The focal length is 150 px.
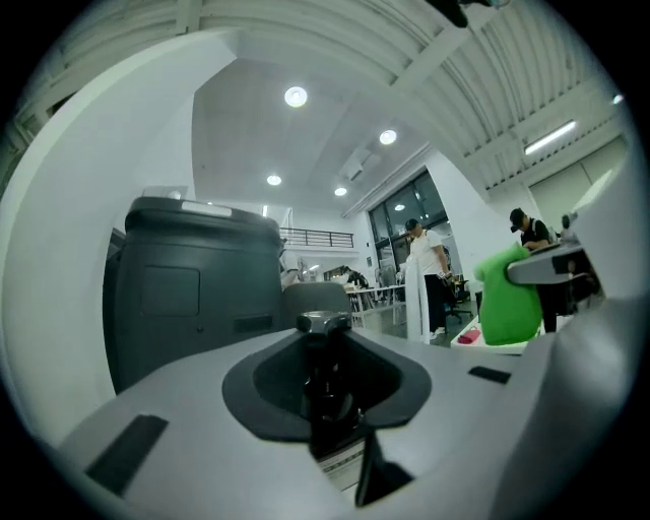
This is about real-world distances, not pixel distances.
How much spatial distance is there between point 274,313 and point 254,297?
84mm

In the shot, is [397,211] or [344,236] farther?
[344,236]

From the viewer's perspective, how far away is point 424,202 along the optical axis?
14.067ft

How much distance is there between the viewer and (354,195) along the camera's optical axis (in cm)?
617.2

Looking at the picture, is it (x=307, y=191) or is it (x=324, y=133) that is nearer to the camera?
(x=324, y=133)

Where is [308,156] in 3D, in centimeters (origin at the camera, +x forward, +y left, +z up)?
(436.6, 44.2, 309.3)

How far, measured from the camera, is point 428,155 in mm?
3634

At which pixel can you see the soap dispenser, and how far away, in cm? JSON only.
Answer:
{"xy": [328, 379], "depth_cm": 9.3}

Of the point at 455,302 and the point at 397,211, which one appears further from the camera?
the point at 397,211

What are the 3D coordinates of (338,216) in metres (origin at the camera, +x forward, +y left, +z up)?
(7.218, -0.791, 1.812)

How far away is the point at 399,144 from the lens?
3.85 meters

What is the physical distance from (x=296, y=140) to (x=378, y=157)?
2669 mm

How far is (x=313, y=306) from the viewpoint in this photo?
68.1 centimetres

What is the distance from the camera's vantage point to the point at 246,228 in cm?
41.6

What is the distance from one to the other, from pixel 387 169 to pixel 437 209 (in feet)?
7.24

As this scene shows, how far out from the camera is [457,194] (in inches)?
122.77

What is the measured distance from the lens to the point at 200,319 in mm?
302

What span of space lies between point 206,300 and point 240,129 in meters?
4.78
